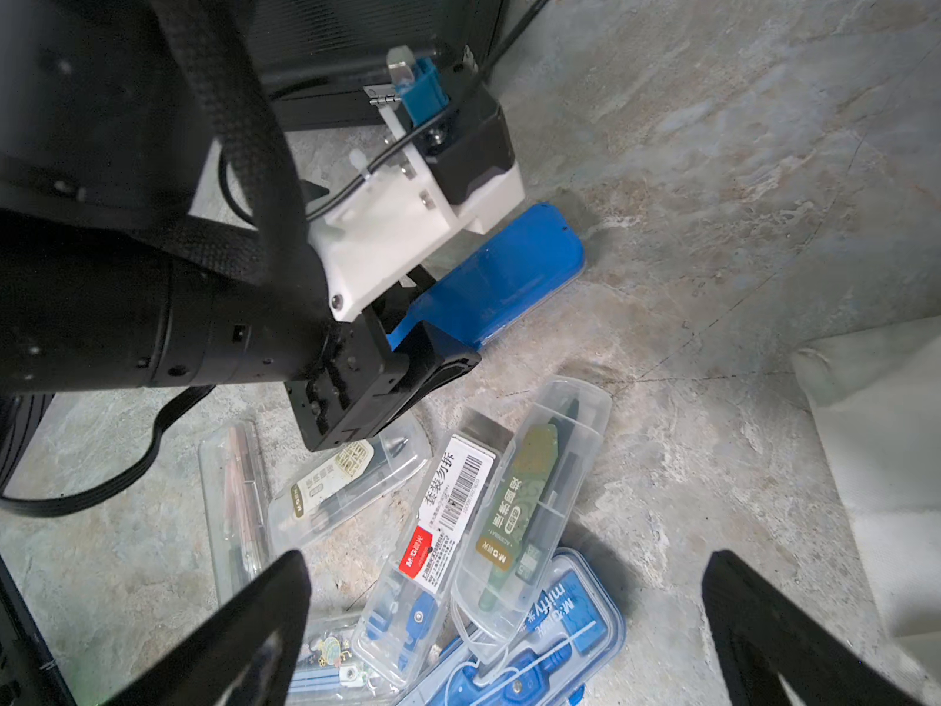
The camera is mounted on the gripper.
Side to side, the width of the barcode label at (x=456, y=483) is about 3.0 cm.
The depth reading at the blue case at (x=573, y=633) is 19.4 cm.
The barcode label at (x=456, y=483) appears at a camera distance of 23.4 cm.
